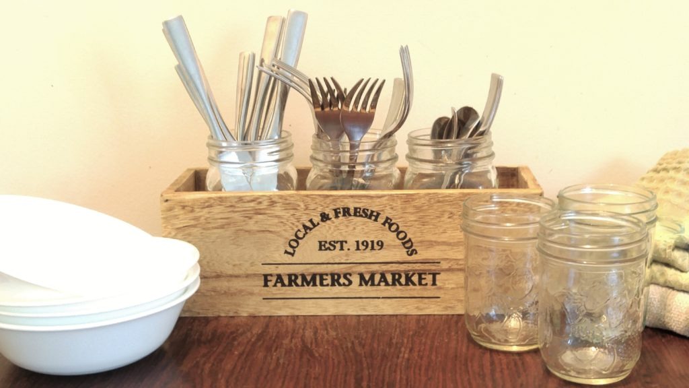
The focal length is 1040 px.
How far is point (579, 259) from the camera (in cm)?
78.0
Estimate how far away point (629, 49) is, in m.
1.00
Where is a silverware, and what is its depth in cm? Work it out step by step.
Position in the image: (291, 60)
Edge pixels: (270, 138), (298, 11)
Span in pixels = sqrt((298 - 270)^2 + (138 - 11)^2) = 130 px
Real span ≈ 11.5 cm
Depth = focal length * real span / span in pixels = 1040 * 11.5 / 130 = 92.0 cm
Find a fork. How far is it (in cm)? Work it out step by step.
Position in the image: (359, 116)
Edge pixels: (352, 186), (369, 78)
Span in pixels = sqrt((369 - 352)^2 + (186 - 78)^2) = 109 px
Real span ≈ 9.3 cm
Depth = focal length * real span / span in pixels = 1040 * 9.3 / 109 = 88.7 cm
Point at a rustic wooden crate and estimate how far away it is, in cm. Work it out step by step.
Position in the image: (312, 269)
Edge pixels: (166, 236), (541, 194)
Span in pixels = sqrt((541 - 166)^2 + (236 - 194)^2) = 377 px
Real span ≈ 32.2 cm
Depth = focal length * real span / span in pixels = 1040 * 32.2 / 377 = 88.8 cm
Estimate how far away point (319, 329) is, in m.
0.88
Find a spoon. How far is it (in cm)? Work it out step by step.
Position in the image: (490, 106)
Edge pixels: (480, 135), (499, 75)
Span in pixels = sqrt((499 - 480)^2 + (135 - 75)^2) = 63 px
Real span ≈ 5.5 cm
Depth = focal length * real span / span in pixels = 1040 * 5.5 / 63 = 90.8 cm
